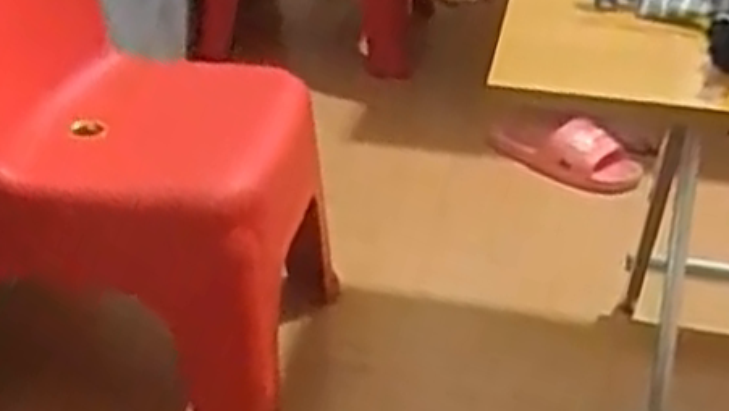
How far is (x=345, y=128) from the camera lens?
1.799 metres

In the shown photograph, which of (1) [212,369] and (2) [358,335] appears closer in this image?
(1) [212,369]

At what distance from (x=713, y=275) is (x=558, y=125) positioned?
1.230 feet

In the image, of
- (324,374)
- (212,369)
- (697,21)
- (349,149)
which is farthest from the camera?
(349,149)

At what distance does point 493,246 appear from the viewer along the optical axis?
1.750m

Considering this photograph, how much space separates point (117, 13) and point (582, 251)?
28.93 inches

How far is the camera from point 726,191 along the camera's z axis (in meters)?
1.698

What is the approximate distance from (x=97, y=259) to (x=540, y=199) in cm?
79.5

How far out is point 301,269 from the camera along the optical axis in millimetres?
1325

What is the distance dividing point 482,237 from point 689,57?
2.884 feet

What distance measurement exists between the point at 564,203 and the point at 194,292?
2.441 ft

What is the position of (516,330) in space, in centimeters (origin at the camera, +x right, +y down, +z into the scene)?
(17.5, 14.5, 134.3)

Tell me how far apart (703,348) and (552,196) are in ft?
1.261

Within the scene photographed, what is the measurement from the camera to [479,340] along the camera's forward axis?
132.3cm

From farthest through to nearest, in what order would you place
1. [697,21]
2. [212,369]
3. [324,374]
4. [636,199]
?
1. [636,199]
2. [324,374]
3. [212,369]
4. [697,21]

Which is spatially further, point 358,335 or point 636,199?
point 636,199

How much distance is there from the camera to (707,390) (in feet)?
4.314

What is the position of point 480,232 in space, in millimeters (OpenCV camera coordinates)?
(177, 40, 1764)

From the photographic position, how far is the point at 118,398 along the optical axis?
112.6 cm

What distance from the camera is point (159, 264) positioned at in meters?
1.057

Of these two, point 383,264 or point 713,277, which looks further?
point 383,264

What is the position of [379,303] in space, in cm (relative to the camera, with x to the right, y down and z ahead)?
(1.8, 12.1, 142.7)

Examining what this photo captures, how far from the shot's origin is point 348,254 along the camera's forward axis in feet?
6.118
